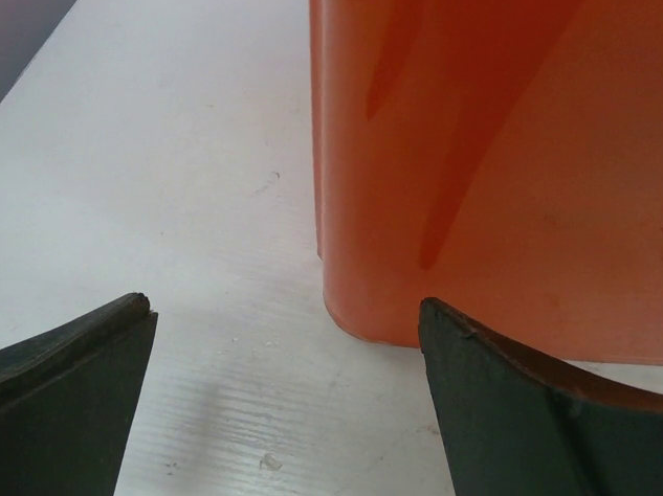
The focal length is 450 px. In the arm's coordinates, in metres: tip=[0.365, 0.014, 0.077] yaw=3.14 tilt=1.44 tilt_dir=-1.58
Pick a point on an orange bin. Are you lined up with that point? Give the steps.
Orange bin: pixel (530, 116)
Where the gripper would land if lowered straight down: (285, 370)
Offset right in the image: about 0.056 m
Offset up in the image: about 0.014 m
Image right, in the arm's axes = (cos(yaw), sin(yaw)) = (cos(3.14), sin(3.14)) = (-1.000, 0.002)
Image up, in the arm's axes = (-sin(yaw), cos(yaw)) = (-0.002, -1.000)
Move = offset right * image right + offset up * image up = 0.056 * (-1.000, 0.002) + 0.014 * (-0.002, -1.000) = (-0.056, -0.014) m
New position = tip + move = (0.365, 0.014) + (-0.056, -0.014) = (0.309, 0.000) m
Distance to move = sqrt((-0.056)^2 + (-0.014)^2) = 0.058 m
Lined up (within 0.02 m)? 0.058 >= 0.02, so no
